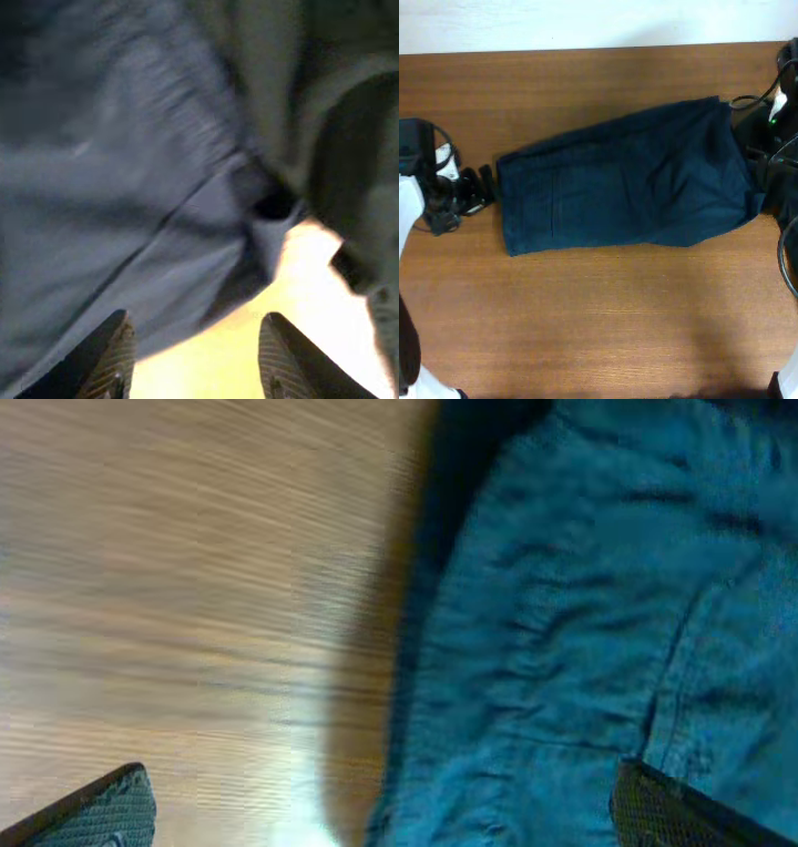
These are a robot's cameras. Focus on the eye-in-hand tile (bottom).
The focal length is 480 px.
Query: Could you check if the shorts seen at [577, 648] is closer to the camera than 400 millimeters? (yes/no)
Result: Yes
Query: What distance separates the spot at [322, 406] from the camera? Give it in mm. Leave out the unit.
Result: 131
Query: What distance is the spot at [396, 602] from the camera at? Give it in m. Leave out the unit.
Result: 0.158
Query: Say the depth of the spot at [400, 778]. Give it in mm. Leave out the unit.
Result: 178
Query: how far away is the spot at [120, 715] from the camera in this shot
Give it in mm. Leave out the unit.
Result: 134
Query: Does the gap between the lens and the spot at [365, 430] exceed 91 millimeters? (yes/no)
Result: Yes
